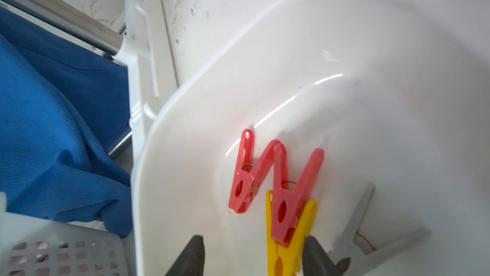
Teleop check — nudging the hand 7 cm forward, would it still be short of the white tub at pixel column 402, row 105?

Nope.

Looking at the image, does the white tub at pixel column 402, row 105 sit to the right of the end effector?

Yep.

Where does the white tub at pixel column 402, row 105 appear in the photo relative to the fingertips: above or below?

Above.

